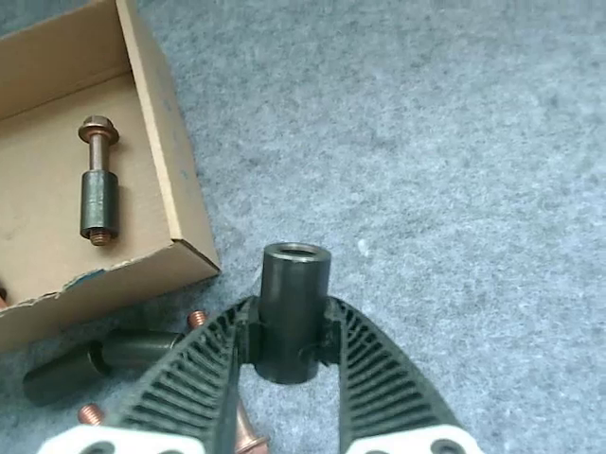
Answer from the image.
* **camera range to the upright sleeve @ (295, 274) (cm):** 11
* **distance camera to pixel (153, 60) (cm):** 23
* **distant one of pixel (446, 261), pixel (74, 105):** pixel (74, 105)
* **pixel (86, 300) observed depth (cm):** 19
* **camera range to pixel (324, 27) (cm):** 26
